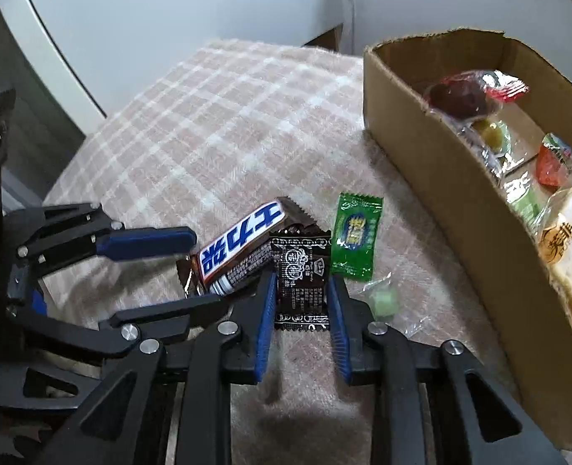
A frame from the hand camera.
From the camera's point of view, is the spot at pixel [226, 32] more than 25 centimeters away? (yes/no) Yes
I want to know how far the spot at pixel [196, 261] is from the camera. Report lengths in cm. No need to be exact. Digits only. 13
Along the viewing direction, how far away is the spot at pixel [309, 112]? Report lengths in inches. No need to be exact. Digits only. 7
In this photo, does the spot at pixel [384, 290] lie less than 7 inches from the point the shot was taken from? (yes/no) Yes
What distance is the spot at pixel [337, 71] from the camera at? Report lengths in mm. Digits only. 203
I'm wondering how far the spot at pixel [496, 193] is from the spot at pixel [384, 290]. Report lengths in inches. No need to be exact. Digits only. 3
